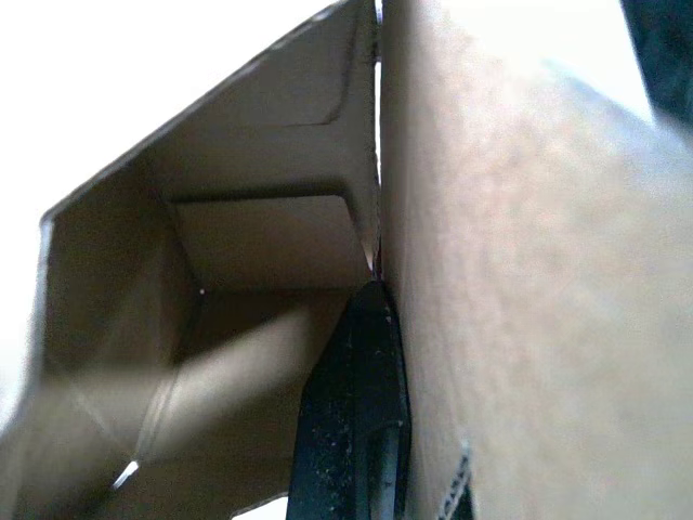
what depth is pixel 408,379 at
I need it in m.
About 0.067 m

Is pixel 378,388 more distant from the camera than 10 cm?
No

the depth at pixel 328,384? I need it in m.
About 0.063 m

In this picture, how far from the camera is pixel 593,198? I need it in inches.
About 1.3 in

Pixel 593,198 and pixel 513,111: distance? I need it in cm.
About 1.2 cm

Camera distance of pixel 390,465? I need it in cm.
About 5.7 cm

